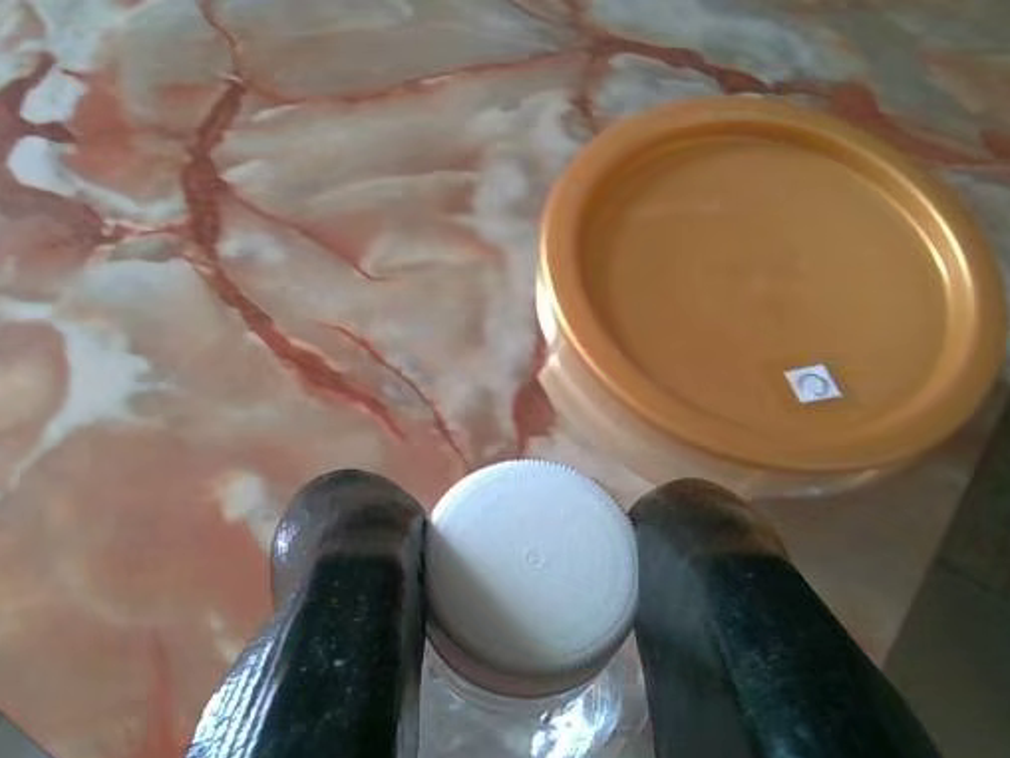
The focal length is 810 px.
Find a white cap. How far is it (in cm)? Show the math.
Location: (529, 546)
Endpoints: (531, 460), (531, 695)
Size in the image = 695 - 460 = 235 px
Real size ≈ 2.8 cm
Depth = focal length × real size / size in the image = 810 × 2.8 / 235 = 9.7 cm
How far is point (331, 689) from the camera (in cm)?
6.0
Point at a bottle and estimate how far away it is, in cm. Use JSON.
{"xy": [533, 697], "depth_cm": 10.0}
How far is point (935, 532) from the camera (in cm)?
24.9
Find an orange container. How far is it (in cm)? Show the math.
Location: (772, 303)
Endpoints: (537, 296), (1003, 296)
Size in the image = 1003 - 537 = 466 px
Real size ≈ 13.1 cm
Depth = focal length × real size / size in the image = 810 × 13.1 / 466 = 22.8 cm
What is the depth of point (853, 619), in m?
0.235
